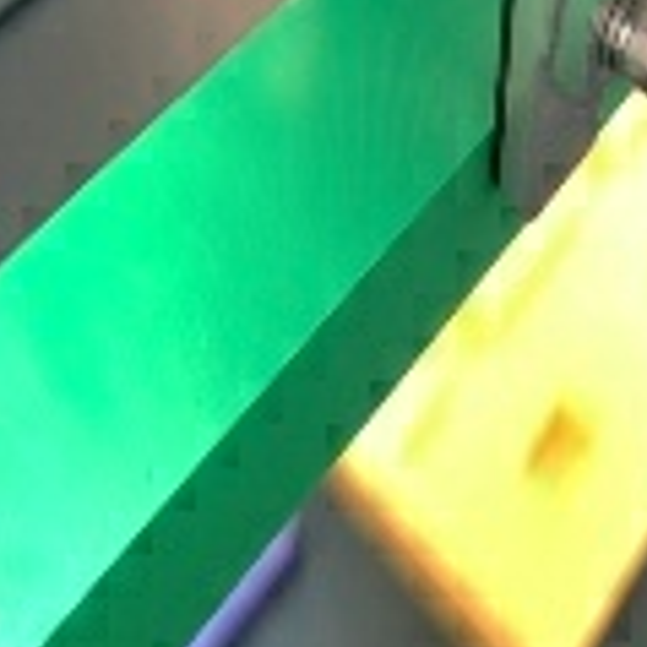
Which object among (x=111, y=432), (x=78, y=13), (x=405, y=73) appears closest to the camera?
(x=111, y=432)

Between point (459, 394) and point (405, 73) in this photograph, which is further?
point (459, 394)

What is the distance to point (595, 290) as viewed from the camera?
0.395 meters

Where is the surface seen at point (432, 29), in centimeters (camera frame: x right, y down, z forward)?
(1.9, -3.8, 14.3)

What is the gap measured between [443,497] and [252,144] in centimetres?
25.1

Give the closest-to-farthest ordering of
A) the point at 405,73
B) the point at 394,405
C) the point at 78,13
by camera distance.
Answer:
1. the point at 405,73
2. the point at 394,405
3. the point at 78,13

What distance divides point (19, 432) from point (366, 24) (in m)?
0.074

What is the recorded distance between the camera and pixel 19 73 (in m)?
0.551

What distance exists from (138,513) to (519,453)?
28.1cm

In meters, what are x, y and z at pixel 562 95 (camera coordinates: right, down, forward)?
(0.036, -0.026, 0.124)

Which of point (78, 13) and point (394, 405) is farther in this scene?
point (78, 13)

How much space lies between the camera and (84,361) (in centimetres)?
12.1

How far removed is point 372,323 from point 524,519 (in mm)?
247

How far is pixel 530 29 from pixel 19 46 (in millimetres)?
508

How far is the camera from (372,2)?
14.6cm

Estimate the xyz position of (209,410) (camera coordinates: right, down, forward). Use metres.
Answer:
(-0.015, 0.009, 0.117)

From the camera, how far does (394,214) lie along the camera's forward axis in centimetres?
12.9

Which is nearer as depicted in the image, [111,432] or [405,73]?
[111,432]

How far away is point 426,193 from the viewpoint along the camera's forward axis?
130 millimetres

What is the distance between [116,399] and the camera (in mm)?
118

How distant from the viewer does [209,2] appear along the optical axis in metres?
0.563

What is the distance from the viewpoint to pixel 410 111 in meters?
0.136
